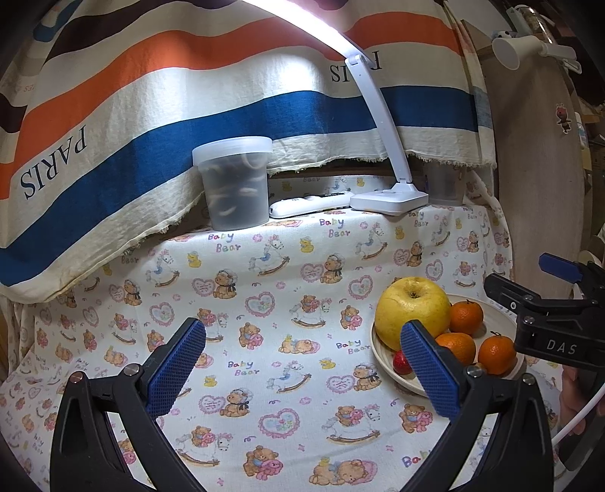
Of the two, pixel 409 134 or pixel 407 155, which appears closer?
pixel 409 134

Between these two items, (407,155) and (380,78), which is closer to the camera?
(380,78)

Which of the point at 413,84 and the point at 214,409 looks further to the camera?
the point at 413,84

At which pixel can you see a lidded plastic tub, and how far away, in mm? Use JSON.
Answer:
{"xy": [235, 182], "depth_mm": 251}

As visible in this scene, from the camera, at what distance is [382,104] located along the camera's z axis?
255mm

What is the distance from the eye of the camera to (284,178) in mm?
372

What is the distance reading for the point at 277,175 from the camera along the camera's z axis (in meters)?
0.370

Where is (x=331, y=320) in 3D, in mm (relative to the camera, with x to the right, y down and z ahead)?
(40, 89, 292)

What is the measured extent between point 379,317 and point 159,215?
0.266m

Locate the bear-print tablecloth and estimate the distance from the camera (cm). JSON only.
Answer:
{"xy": [265, 303], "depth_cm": 27.7}

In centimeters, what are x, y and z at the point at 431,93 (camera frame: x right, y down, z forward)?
(18.4, -22.5, 23.2)

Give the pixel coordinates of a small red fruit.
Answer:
(401, 362)

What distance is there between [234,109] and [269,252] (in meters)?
0.221

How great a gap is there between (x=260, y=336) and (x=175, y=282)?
12.4cm

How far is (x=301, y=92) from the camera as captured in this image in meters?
0.258

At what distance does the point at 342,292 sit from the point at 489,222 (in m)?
0.336

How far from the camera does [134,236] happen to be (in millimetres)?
208

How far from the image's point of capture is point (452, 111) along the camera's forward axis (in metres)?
0.232

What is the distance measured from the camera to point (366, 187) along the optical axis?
1.293 ft

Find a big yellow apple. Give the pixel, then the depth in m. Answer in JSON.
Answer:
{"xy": [410, 309], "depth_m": 0.205}

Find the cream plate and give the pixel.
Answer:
(382, 352)

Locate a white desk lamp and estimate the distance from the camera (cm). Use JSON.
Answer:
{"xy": [390, 197], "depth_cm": 29.1}

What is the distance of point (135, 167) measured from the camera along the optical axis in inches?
7.47
